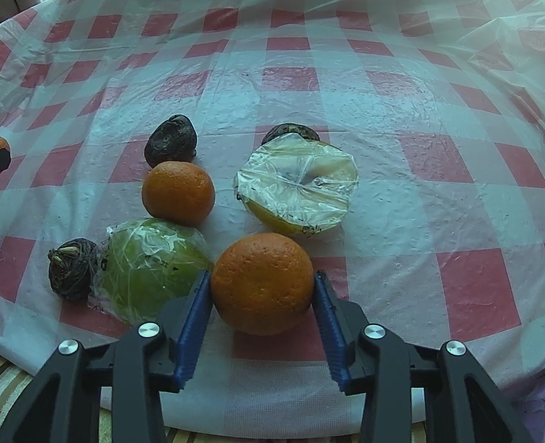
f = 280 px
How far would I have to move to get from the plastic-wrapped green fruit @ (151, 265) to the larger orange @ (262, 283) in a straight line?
around 1.9in
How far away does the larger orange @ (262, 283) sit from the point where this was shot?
around 4.0in
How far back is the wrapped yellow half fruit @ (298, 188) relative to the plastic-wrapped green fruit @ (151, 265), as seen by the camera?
around 1.0in
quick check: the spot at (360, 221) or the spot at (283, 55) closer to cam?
the spot at (360, 221)
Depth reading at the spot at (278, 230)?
around 5.1in
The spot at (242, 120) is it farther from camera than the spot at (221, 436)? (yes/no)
yes
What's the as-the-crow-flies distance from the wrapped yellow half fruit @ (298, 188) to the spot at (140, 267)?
around 3.2in
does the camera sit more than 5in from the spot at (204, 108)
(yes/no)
yes
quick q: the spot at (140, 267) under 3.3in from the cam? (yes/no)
no
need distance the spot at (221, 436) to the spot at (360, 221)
around 5.4in
